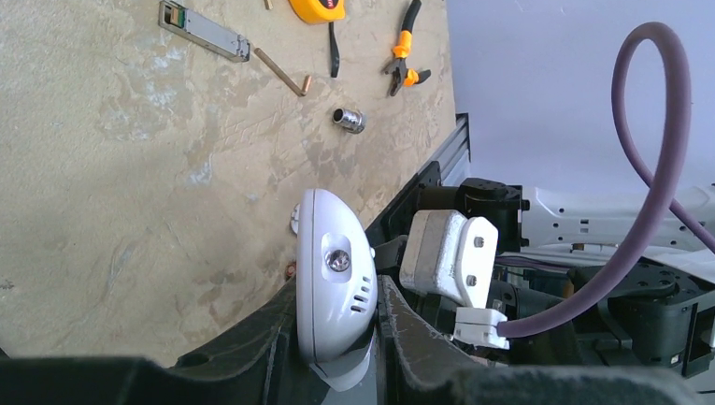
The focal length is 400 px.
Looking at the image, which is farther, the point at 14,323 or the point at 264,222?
the point at 264,222

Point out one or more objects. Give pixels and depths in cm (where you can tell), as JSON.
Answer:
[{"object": "slim white plastic remote control", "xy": [334, 262], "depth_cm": 10.6}, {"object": "small silver metal socket", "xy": [348, 120], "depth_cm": 37.5}, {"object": "thin brass-coloured bent rod", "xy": [281, 73], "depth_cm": 31.0}, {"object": "silver rectangular metal module", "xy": [203, 31], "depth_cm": 23.9}, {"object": "round orange-yellow tape measure", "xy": [315, 0]}]

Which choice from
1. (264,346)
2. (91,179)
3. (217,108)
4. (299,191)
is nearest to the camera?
(264,346)

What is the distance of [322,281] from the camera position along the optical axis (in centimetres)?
10.1

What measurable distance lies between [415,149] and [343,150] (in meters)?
0.194

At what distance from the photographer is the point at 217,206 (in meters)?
0.263

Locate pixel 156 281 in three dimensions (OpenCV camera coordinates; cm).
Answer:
(-11.4, 4.5, 22.8)

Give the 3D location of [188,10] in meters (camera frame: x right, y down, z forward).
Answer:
(-0.096, -0.108, 0.231)

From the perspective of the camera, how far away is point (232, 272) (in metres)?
0.276

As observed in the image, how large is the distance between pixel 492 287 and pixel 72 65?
263mm

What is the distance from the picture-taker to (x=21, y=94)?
17.1 cm

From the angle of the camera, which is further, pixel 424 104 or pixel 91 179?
pixel 424 104

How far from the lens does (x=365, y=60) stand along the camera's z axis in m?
0.429

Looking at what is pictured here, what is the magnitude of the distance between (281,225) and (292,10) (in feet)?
0.558

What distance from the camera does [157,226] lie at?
0.744 feet

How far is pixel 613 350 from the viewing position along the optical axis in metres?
0.226

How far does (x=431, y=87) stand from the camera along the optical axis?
608 mm

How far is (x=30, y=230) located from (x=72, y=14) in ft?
0.326
